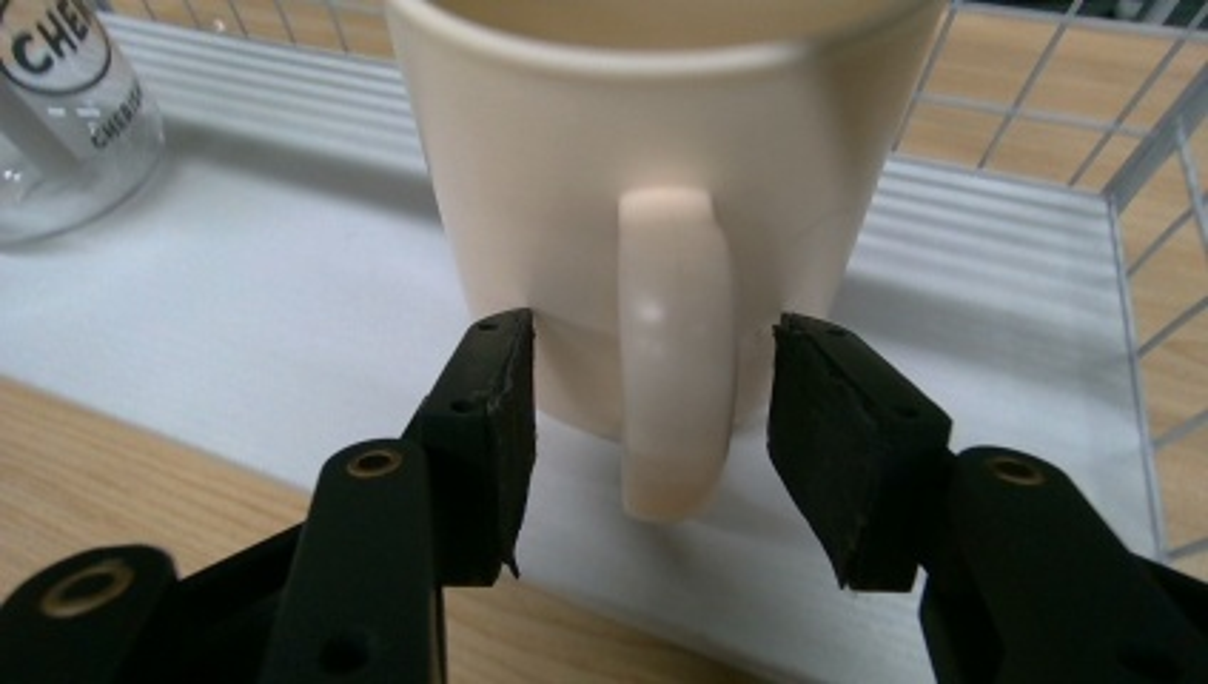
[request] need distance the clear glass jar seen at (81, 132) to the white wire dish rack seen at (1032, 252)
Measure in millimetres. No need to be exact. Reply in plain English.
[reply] Between the clear glass jar seen at (81, 132) and the white wire dish rack seen at (1032, 252), the distance is 260 mm.
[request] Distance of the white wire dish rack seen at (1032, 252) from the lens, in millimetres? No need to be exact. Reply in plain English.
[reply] Along the camera's viewing axis, the white wire dish rack seen at (1032, 252) is 167 mm out.
